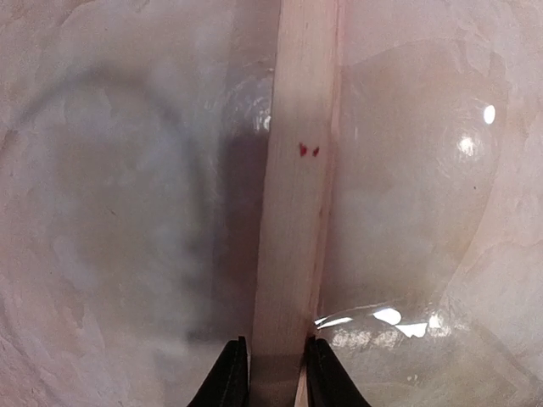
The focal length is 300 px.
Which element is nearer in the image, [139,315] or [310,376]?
[310,376]

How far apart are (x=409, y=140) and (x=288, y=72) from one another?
0.153 feet

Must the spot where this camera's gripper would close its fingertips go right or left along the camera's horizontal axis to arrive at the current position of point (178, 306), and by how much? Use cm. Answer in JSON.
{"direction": "left", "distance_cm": 3.6}

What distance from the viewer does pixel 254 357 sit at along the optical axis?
0.081m

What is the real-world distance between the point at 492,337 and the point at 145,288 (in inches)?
6.04

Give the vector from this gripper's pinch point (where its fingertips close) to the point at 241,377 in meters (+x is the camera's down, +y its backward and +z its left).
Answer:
(0.000, 0.017, 0.010)

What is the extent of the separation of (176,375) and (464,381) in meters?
0.136

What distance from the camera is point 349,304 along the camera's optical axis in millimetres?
101

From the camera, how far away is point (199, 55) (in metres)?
0.089

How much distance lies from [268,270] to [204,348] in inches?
2.05

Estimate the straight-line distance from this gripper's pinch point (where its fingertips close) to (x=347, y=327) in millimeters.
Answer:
28

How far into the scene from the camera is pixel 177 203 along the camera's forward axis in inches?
3.80

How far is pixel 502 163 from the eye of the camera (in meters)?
0.092

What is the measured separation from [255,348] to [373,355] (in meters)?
0.055

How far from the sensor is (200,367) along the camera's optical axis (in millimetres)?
107

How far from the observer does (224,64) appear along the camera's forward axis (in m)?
0.089

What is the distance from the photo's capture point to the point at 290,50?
75 millimetres

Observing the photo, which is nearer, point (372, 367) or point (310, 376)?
point (310, 376)

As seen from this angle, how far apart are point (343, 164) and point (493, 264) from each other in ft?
0.255

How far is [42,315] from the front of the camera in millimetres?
106

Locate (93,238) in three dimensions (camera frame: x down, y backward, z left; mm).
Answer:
(13, -99, 67)

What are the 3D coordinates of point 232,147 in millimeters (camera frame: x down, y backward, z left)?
(-18, -93, 12)

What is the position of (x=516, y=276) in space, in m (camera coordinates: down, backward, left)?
(0.032, -0.099, -0.108)

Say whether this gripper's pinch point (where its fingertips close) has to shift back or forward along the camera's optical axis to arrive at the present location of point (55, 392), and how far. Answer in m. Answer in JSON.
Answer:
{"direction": "forward", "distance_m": 0.021}
